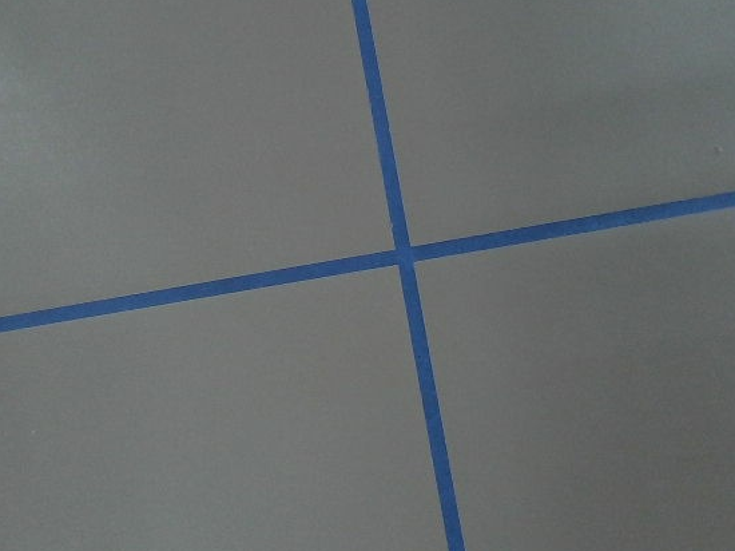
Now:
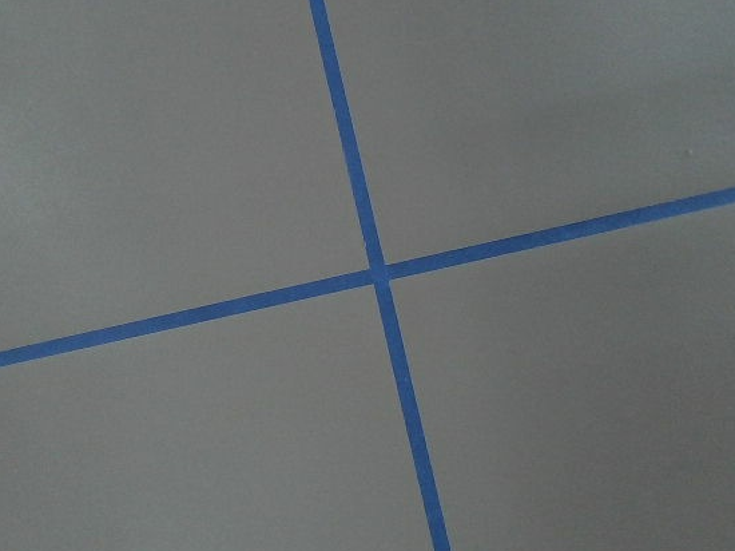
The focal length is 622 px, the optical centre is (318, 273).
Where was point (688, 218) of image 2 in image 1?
[714, 216]
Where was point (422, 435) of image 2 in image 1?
[439, 417]
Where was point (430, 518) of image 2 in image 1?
[443, 499]
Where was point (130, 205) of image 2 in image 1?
[159, 174]
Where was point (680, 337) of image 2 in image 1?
[700, 333]
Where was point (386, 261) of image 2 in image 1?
[412, 243]
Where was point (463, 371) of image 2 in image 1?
[482, 355]
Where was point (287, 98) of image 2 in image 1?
[321, 76]
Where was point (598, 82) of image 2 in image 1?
[631, 76]
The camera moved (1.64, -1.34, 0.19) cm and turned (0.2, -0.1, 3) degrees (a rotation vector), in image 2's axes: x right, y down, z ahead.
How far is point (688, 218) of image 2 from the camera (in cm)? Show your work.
In image 1: (714, 216)
Lens distortion: small
With the camera's turn undone = (714, 216) rotated by (-0.2, 0.1, -3) degrees = (712, 197)
Parallax in x = 712 - 688 = 24 px
Pixels from centre = 712 - 318 = 394 px
Depth = (focal length · move right - pixels from centre · move ahead) / parallax = (622 · 1.64 - 394 · 0.19) / 24 = (1020.08 - 74.86) / 24 = 945.22 / 24 = 39.4 cm
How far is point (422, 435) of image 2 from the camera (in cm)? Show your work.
In image 1: (439, 417)
Lens distortion: small
With the camera's turn undone = (439, 417) rotated by (-0.2, 0.1, -3) degrees = (448, 413)
Parallax in x = 448 - 422 = 26 px
Pixels from centre = 448 - 318 = 130 px
Depth = (focal length · move right - pixels from centre · move ahead) / parallax = (622 · 1.64 - 130 · 0.19) / 26 = (1020.08 - 24.7) / 26 = 995.38 / 26 = 38.3 cm
